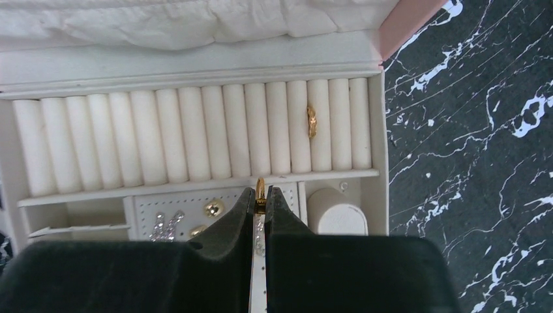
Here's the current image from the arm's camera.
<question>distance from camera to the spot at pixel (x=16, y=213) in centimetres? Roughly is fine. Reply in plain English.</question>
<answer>That's 16 centimeters.</answer>
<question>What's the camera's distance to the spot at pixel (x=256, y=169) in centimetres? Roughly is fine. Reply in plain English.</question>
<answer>Approximately 18 centimeters.</answer>
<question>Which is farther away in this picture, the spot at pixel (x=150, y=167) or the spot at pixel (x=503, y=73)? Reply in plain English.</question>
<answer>The spot at pixel (x=503, y=73) lies farther out.</answer>
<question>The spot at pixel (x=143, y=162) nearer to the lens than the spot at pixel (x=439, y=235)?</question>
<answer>Yes</answer>
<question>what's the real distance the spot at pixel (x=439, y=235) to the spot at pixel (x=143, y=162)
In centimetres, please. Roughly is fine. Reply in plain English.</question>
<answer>About 27 centimeters apart.</answer>
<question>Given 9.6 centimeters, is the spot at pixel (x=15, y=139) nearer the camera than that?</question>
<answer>No</answer>
